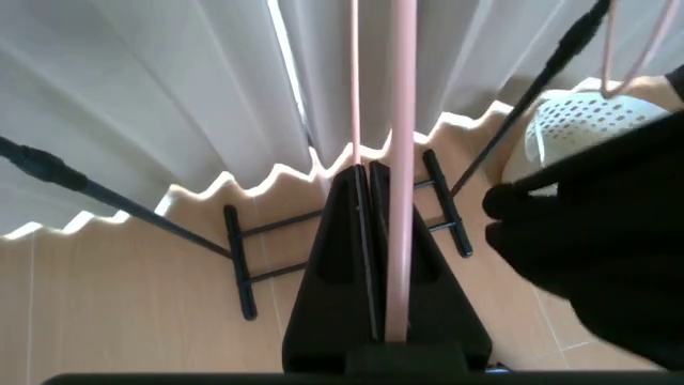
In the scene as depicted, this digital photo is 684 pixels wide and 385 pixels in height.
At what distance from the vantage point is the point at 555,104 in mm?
1027

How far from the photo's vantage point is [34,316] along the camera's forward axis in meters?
1.18

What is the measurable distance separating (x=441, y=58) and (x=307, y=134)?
427 mm

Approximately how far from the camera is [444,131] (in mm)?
1352

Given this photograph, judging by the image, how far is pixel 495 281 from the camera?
3.780 ft

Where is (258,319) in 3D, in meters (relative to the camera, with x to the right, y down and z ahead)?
(-0.267, 0.419, 1.151)

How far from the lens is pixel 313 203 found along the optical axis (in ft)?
4.19

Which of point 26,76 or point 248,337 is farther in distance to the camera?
point 248,337

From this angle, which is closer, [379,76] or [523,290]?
[379,76]

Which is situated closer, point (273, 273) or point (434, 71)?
point (434, 71)

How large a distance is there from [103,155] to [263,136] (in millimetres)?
437

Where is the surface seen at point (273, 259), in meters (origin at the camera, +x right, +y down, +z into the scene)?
(-0.229, 0.232, 1.215)

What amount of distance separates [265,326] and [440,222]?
0.69 meters

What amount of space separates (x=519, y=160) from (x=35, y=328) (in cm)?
167.3

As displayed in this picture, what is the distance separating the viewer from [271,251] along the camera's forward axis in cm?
122.4

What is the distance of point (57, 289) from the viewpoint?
1211 mm

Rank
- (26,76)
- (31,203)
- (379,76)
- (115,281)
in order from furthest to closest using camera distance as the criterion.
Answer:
(115,281), (31,203), (379,76), (26,76)

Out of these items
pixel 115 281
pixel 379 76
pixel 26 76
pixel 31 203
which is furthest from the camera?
pixel 115 281

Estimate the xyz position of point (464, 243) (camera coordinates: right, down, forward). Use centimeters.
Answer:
(42.2, 17.1, 117.4)

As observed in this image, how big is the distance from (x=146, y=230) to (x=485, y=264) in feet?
3.96

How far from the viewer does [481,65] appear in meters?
1.03

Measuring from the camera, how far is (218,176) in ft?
4.13

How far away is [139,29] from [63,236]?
1.07m
